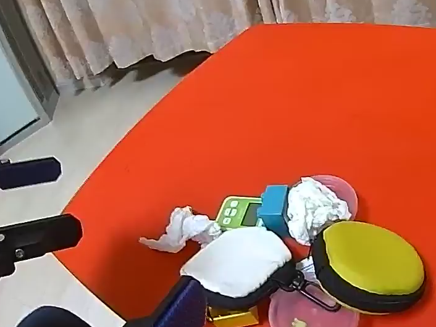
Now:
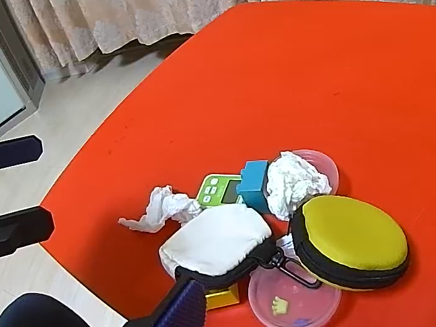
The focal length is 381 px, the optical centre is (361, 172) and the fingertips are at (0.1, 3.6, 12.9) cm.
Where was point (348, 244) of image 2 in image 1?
[367, 269]
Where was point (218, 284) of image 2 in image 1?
[239, 305]
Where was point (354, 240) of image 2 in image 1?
[372, 265]
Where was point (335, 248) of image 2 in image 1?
[354, 272]
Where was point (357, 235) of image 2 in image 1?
[376, 261]
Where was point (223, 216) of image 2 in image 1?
[244, 239]
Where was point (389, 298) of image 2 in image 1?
[405, 322]
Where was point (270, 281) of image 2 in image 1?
[290, 303]
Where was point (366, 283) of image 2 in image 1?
[384, 307]
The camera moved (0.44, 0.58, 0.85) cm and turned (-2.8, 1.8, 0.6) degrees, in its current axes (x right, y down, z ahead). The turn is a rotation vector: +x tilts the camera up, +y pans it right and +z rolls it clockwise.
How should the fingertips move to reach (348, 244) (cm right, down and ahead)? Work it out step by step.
In image 1: (367, 269)
Lens distortion: small
Without the rotation = (367, 269) rotated by (2.8, -1.8, -0.6) degrees = (356, 249)
Parallax in x = 356 - 348 = 8 px, too small to triangulate
Estimated depth: about 22.3 cm
Right of the camera = (x - centre x) * depth / focal length = (348 - 361) * 22.3 / 381 = -0.8 cm
Down from the camera = (y - centre y) * depth / focal length = (244 - 172) * 22.3 / 381 = 4.2 cm
Offset = (right, down, depth) - fingertips = (-0.8, 4.2, 22.3) - (0.1, 3.6, 12.9) = (-0.9, 0.6, 9.4) cm
Is that point where the fingertips would close? no
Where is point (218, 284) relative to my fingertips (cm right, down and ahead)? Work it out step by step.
In image 1: (239, 305)
Lens distortion: too large to triangulate
Estimated depth: about 22.2 cm
Right of the camera: about -9.1 cm
Down from the camera: about 7.1 cm
Offset = (right, down, depth) - fingertips = (-9.1, 7.1, 22.2) - (0.1, 3.6, 12.9) = (-9.2, 3.5, 9.3) cm
Is that point where the fingertips would close? no
